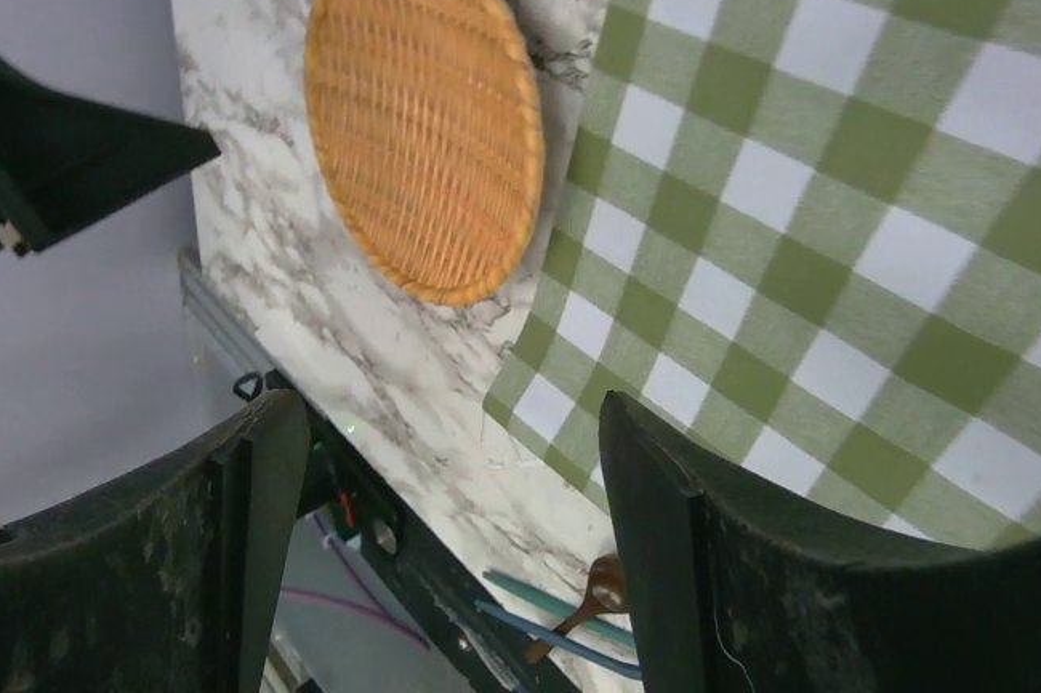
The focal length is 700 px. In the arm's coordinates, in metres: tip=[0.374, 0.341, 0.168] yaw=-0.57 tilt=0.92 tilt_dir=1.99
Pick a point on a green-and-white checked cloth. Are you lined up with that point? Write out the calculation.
Green-and-white checked cloth: pixel (851, 248)
Where the gripper would land if lowered vertically: (773, 248)
Error right in the picture ≈ 0.025 m
Error up in the picture ≈ 0.005 m
Picture right, in the arm's axes = (cos(yaw), sin(yaw)) = (cos(-0.57), sin(-0.57)) = (0.842, -0.540)
Picture up, in the arm's axes = (-sin(yaw), cos(yaw)) = (0.540, 0.842)
Move = error right × picture right + error up × picture up = 0.025 × (0.842, -0.540) + 0.005 × (0.540, 0.842) = (0.024, -0.009) m
Goal = tip + move = (0.374, 0.341) + (0.024, -0.009) = (0.398, 0.332) m
Length of the move = √(0.024² + (-0.009)²) = 0.026 m
Lined up (within 0.02 m)? 0.026 ≥ 0.02, so no
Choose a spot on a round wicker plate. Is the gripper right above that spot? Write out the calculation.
Round wicker plate: pixel (422, 84)
Where the gripper would land if lowered vertically: (773, 248)
Error right in the picture ≈ -0.179 m
Error up in the picture ≈ 0.042 m
Picture right, in the arm's axes = (cos(yaw), sin(yaw)) = (cos(-0.57), sin(-0.57)) = (0.842, -0.540)
Picture up, in the arm's axes = (-sin(yaw), cos(yaw)) = (0.540, 0.842)
Move = error right × picture right + error up × picture up = -0.179 × (0.842, -0.540) + 0.042 × (0.540, 0.842) = (-0.128, 0.132) m
Goal = tip + move = (0.374, 0.341) + (-0.128, 0.132) = (0.246, 0.473) m
Length of the move = √((-0.128)² + 0.132²) = 0.184 m
Lined up (within 0.02 m)? 0.184 ≥ 0.02, so no
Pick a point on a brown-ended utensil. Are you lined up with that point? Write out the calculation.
Brown-ended utensil: pixel (604, 589)
Where the gripper would land if lowered vertically: (773, 248)
Error right in the picture ≈ -0.054 m
Error up in the picture ≈ -0.195 m
Picture right, in the arm's axes = (cos(yaw), sin(yaw)) = (cos(-0.57), sin(-0.57)) = (0.842, -0.540)
Picture up, in the arm's axes = (-sin(yaw), cos(yaw)) = (0.540, 0.842)
Move = error right × picture right + error up × picture up = -0.054 × (0.842, -0.540) + (-0.195) × (0.540, 0.842) = (-0.151, -0.135) m
Goal = tip + move = (0.374, 0.341) + (-0.151, -0.135) = (0.223, 0.206) m
Length of the move = √((-0.151)² + (-0.135)²) = 0.203 m
Lined up (within 0.02 m)? 0.203 ≥ 0.02, so no
